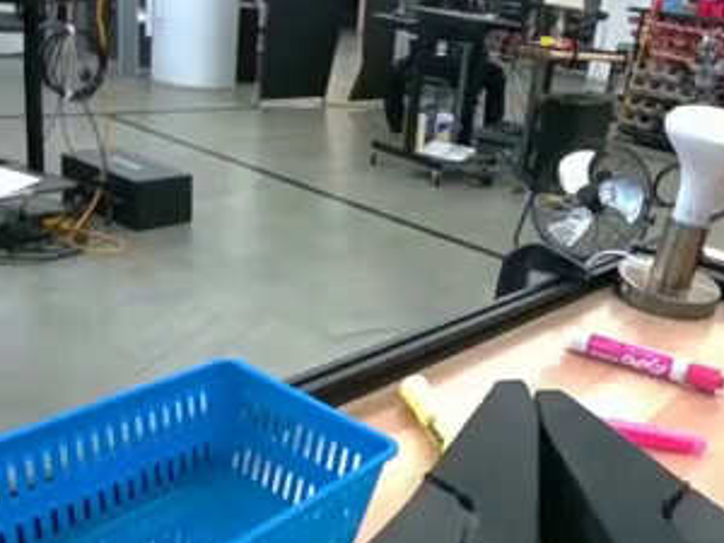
(1) What's the 3D distance pixel (708, 454) to pixel (131, 47)? Roughly is fine.
Solution: 4.3 m.
(2) What's the distance to pixel (18, 153) from the camera position? Roughly is fine.
Solution: 2.9 m.
(3) Distance of pixel (520, 534) from camera < 0.027 m? True or false?
Solution: False.
(4) In the actual world, pixel (520, 534) is how far from pixel (18, 153)? Roughly is fine.
Solution: 3.1 m.
(5) Pixel (708, 454) or pixel (88, 295), farther from camera?
Solution: Pixel (88, 295).
(6) checking depth order, pixel (131, 47) or pixel (66, 336) nearer the camera?
Solution: Pixel (66, 336).
(7) If I drew a straight line from pixel (500, 541) to pixel (66, 336), how long would it be? Roughly is fine.
Solution: 2.1 m.
(8) From the viewpoint of this shot, is pixel (500, 541) under 0.03 m away? True or false?
Solution: False.
